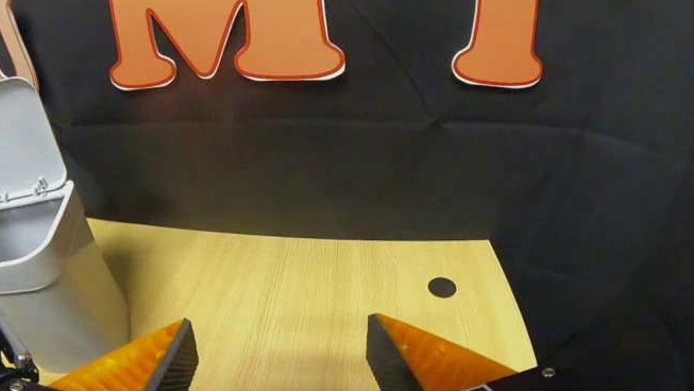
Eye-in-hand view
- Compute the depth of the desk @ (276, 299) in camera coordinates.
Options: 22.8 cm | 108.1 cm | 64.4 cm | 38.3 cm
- 64.4 cm
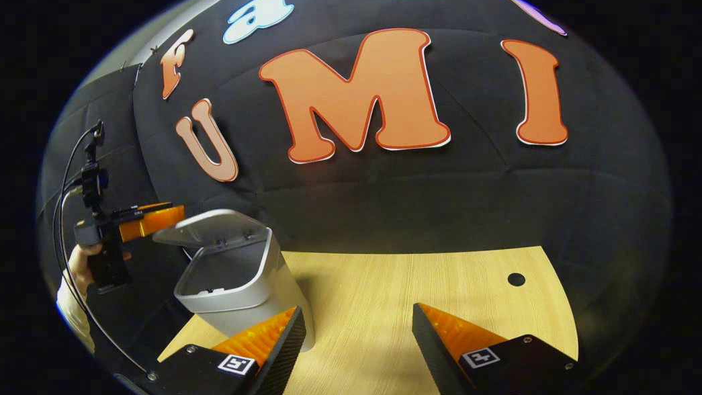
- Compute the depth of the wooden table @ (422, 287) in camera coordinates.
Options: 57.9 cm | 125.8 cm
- 57.9 cm
